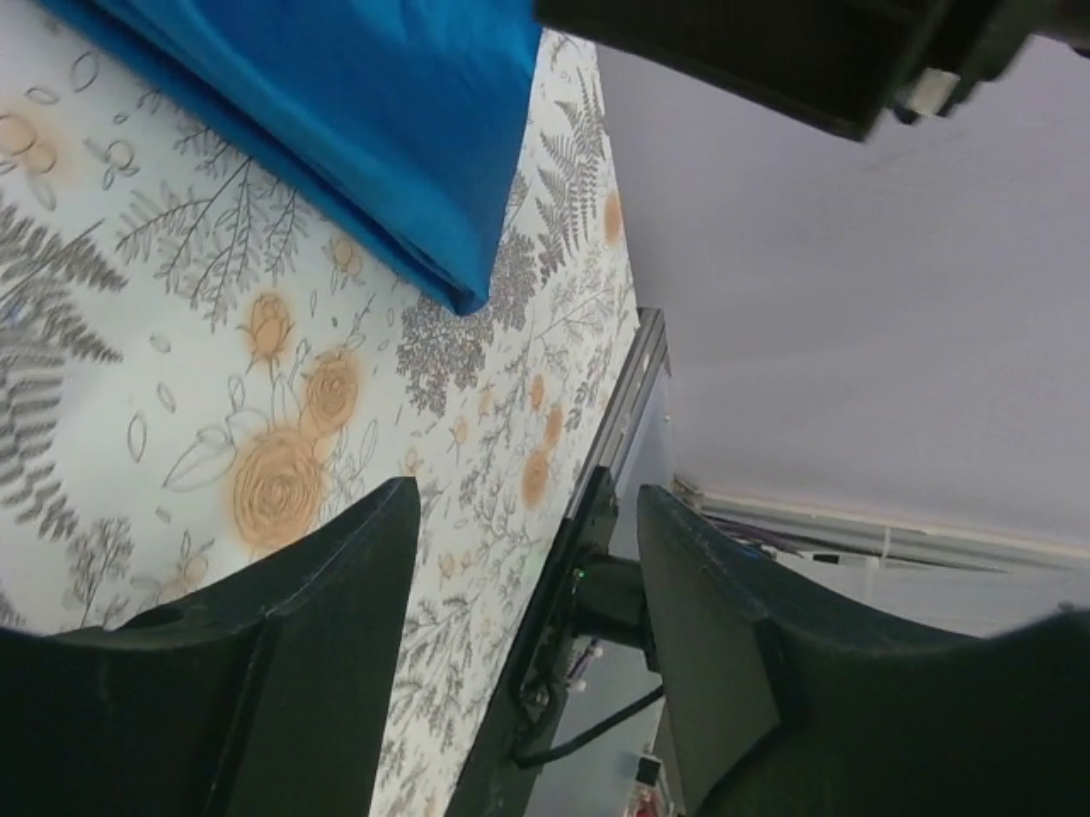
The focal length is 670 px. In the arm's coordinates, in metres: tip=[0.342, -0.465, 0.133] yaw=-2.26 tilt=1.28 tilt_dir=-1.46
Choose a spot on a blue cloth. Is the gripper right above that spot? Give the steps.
Blue cloth: at (384, 106)
Spot straight below the gripper: (181, 457)
Error right in the picture ≈ 0.075 m
Error up in the picture ≈ 0.117 m
Picture right, in the arm's axes = (cos(yaw), sin(yaw)) = (cos(-2.26), sin(-2.26)) = (-0.636, -0.772)
Picture up, in the arm's axes = (-sin(yaw), cos(yaw)) = (0.772, -0.636)
Move = error right * picture right + error up * picture up = 0.075 * (-0.636, -0.772) + 0.117 * (0.772, -0.636) = (0.043, -0.132) m
Target = tip + move = (0.342, -0.465) + (0.043, -0.132) = (0.385, -0.597) m
Distance to move = sqrt(0.043^2 + (-0.132)^2) = 0.139 m
Lined up (within 0.02 m)? 0.139 >= 0.02, so no
